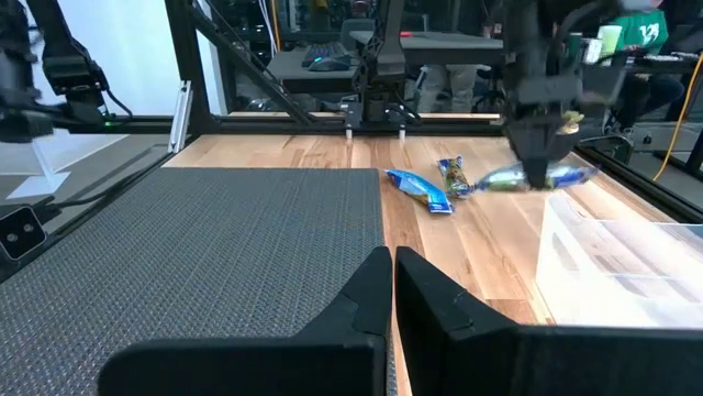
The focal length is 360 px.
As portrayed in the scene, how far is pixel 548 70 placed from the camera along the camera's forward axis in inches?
13.62

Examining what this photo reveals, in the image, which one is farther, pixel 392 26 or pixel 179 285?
pixel 392 26

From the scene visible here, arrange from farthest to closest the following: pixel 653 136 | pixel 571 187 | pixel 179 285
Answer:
pixel 653 136 → pixel 571 187 → pixel 179 285

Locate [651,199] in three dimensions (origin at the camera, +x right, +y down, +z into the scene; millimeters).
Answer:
(397, 0, 473)

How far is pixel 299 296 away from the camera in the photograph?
314mm

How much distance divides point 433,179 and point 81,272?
43.9 centimetres

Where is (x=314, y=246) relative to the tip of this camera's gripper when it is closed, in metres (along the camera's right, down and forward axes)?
(-0.053, 0.032, 0.271)

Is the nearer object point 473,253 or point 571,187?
point 473,253

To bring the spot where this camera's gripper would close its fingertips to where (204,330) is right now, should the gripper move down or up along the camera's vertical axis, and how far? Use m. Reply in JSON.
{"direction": "down", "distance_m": 0.084}

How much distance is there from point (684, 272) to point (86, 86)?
0.951m

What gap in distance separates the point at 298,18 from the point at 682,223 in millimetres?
3423

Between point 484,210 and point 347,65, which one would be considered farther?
point 347,65

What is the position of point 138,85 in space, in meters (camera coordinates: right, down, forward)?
(-1.541, -0.815, 2.536)

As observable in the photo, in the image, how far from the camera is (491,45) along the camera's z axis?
3.781 ft

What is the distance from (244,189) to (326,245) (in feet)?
0.610

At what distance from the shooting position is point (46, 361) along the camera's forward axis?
25.3 centimetres

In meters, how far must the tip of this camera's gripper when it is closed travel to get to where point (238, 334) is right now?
0.212

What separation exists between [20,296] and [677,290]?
585 mm

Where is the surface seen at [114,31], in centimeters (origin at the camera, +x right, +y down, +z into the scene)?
(-159.9, -111.9, 236.0)

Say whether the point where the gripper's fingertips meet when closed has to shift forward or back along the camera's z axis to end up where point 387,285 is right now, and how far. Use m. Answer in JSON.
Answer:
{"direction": "back", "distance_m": 0.032}

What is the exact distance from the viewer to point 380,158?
61.0 cm

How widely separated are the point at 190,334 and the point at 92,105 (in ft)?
2.188

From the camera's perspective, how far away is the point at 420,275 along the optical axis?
0.271 ft

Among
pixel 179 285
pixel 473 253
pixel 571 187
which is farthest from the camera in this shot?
pixel 571 187

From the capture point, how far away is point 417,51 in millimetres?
1091

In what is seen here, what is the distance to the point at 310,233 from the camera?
40.4 centimetres

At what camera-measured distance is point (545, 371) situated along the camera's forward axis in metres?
0.035
